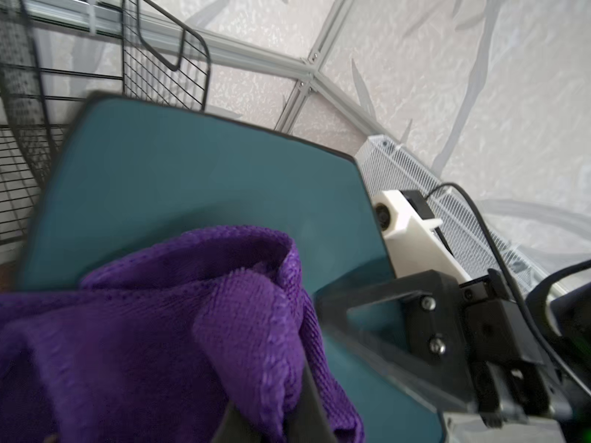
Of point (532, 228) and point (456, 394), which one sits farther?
point (532, 228)

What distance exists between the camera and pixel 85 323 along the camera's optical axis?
6.9 cm

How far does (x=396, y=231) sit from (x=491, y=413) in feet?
0.356

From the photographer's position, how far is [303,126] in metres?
0.689

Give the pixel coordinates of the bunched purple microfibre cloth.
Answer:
(151, 326)

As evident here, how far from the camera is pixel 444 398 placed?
0.125 m

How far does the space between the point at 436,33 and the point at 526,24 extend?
12.5 cm

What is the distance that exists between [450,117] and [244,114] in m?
0.435

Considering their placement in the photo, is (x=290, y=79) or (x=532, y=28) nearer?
(x=532, y=28)

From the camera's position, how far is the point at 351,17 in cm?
55.6

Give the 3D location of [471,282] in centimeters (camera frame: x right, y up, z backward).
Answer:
(10.7, -3.5, -16.3)

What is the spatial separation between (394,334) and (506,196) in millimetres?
484

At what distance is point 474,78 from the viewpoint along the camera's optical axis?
474mm

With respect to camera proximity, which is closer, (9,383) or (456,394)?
(9,383)

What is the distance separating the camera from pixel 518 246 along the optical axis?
0.496 m

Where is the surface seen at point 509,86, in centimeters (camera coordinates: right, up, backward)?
(35.8, 21.3, -45.1)

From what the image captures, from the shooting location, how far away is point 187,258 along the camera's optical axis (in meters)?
0.086

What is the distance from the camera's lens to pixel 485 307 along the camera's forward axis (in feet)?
0.462
